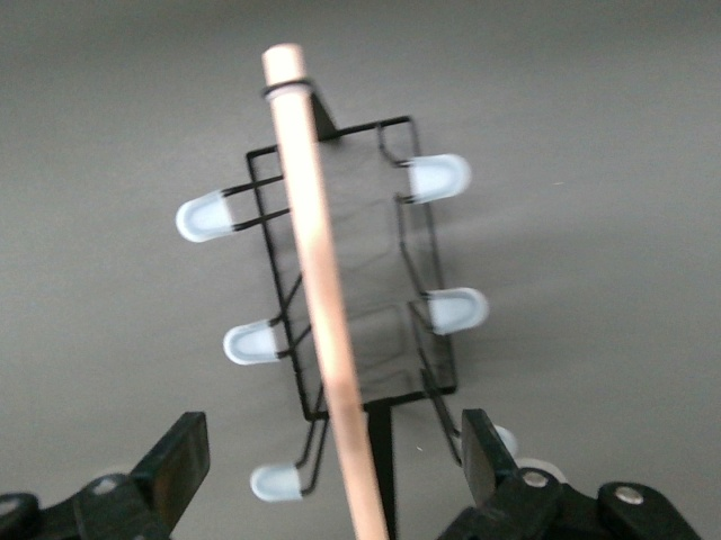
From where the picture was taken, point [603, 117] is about 33.3 cm away.
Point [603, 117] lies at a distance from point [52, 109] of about 42.8 cm.
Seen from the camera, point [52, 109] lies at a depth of 33.9 cm.
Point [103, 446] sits 38.1 cm from the camera.
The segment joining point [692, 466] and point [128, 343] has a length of 49.6 cm.
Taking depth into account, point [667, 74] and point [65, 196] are 47.9 cm apart.
